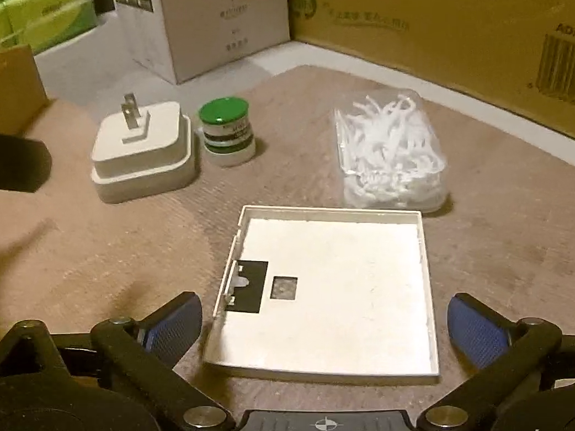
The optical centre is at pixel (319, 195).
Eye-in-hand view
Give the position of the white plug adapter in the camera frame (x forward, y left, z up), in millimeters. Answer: 212, 100, 27
